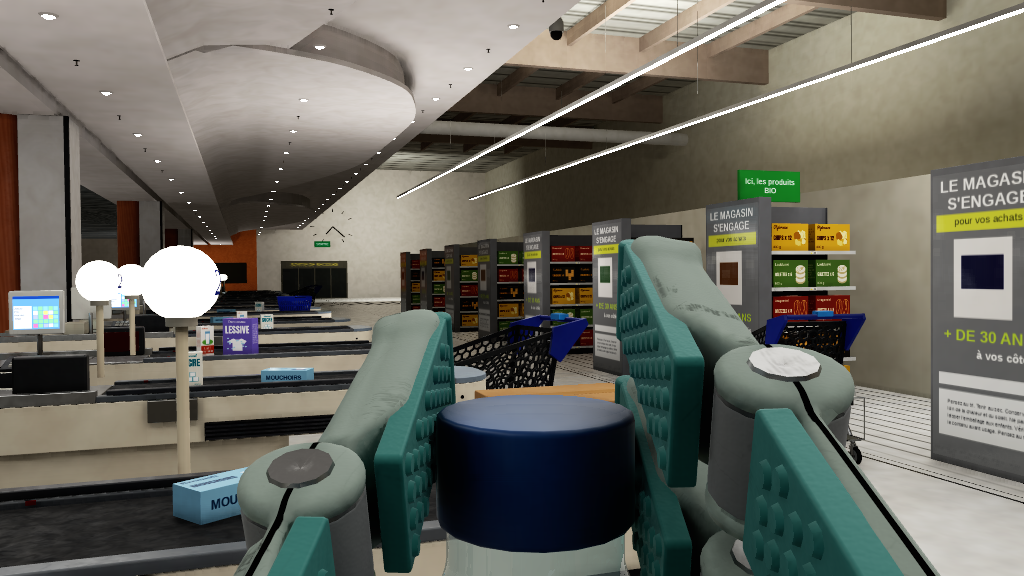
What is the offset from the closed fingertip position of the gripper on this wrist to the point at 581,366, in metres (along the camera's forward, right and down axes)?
(11.723, 1.025, 1.143)

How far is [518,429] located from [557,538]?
16 millimetres

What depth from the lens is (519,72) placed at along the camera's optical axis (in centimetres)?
2565.3

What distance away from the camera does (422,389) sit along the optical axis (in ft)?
0.379

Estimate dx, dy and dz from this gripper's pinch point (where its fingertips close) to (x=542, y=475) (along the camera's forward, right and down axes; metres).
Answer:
(-0.019, 0.000, 0.007)

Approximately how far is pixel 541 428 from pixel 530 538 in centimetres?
1.5

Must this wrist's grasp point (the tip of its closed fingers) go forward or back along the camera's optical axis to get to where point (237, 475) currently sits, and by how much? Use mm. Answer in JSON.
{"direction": "forward", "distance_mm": 1657}

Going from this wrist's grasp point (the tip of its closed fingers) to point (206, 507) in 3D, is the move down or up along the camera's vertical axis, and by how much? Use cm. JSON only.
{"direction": "down", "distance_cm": 43.8}

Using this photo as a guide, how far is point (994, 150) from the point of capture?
55.045ft

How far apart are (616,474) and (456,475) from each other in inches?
0.91

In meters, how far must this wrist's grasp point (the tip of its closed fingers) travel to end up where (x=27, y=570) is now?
1.559

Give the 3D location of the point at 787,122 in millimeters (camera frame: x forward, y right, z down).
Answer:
(23139, 7963, -4783)

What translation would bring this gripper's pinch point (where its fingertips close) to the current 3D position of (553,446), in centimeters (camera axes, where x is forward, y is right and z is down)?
(-1.9, 0.2, 0.3)

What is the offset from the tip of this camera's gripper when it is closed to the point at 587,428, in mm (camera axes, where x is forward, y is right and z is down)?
(-17, 7, 1)

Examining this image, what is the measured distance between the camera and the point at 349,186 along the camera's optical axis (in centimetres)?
2532.4

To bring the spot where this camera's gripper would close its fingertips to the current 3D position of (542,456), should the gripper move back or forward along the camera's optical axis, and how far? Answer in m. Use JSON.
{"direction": "back", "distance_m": 0.019}

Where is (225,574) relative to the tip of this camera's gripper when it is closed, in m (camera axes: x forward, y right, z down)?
(1.326, -0.524, 0.502)

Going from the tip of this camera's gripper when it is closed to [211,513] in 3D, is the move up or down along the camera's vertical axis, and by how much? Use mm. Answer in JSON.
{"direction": "down", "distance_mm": 453}

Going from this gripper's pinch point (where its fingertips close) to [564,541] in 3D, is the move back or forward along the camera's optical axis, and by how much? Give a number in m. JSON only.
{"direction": "back", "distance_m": 0.018}

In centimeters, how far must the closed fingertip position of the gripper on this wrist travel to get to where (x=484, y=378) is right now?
389.6
